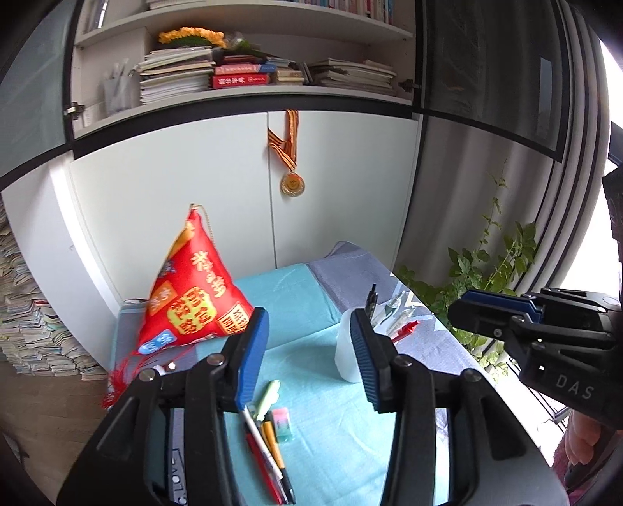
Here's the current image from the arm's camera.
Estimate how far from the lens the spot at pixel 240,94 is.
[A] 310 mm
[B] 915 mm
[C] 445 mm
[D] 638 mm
[C]

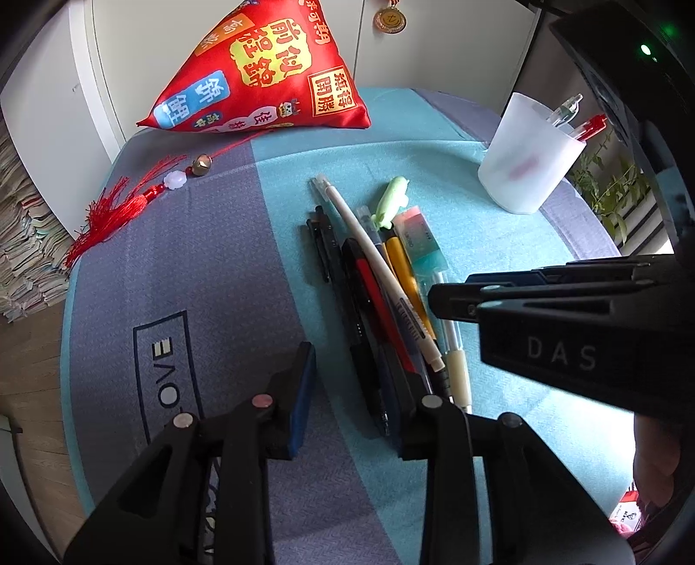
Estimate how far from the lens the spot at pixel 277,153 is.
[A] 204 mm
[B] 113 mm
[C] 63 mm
[A]

